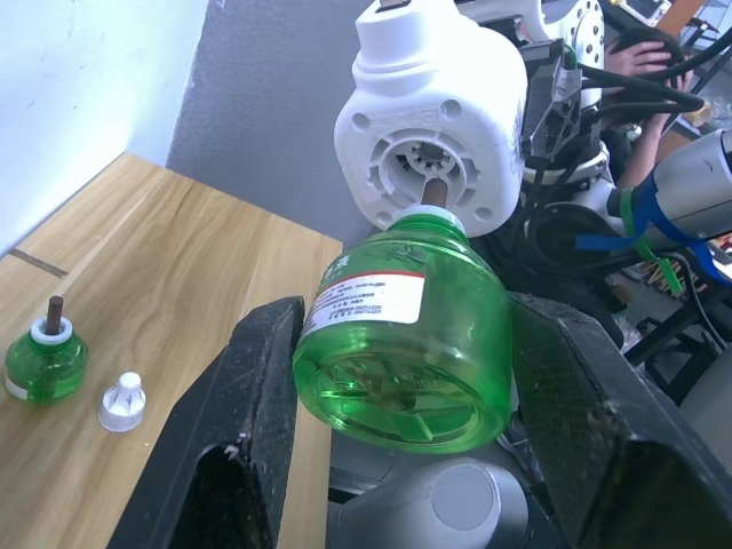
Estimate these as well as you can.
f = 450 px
- Hey, which is nearer the camera, pixel (264, 355) or pixel (120, 328)?
= pixel (264, 355)
- Could you estimate how far pixel (542, 187) is from the camera? (in cm) Number only.
= 32.3
- farther from camera: pixel (460, 392) than pixel (212, 275)? (yes/no)
= no
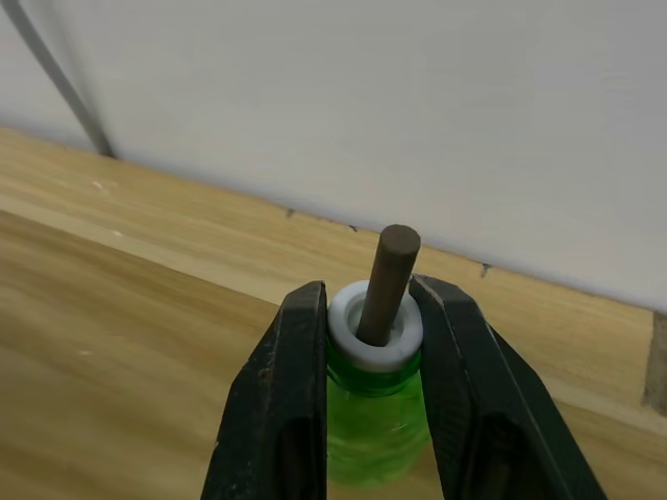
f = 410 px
- Hey, which is nearer the camera, pixel (123, 331) or pixel (360, 353)?
= pixel (360, 353)
- Could you estimate how far pixel (600, 333) is from the camera? (in cm) Number only.
= 17.9
- farther from camera: pixel (67, 327) than pixel (278, 219)? (yes/no)
= no
